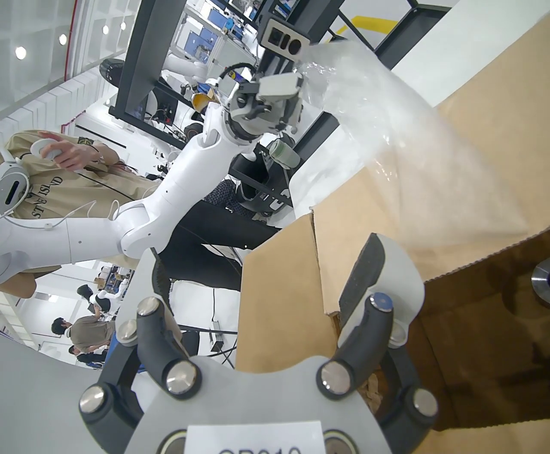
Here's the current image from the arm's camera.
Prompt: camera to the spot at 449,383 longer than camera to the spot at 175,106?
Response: No

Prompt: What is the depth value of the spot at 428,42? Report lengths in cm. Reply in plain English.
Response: I'd say 34.9 cm.

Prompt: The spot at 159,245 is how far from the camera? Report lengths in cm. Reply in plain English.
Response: Close to 47.0 cm.

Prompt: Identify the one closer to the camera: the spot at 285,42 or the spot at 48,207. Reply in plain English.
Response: It's the spot at 285,42.

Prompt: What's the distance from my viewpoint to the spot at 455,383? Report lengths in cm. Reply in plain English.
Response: That's 19.5 cm.

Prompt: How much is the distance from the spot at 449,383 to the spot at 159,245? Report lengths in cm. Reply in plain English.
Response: About 52.1 cm, straight-line.

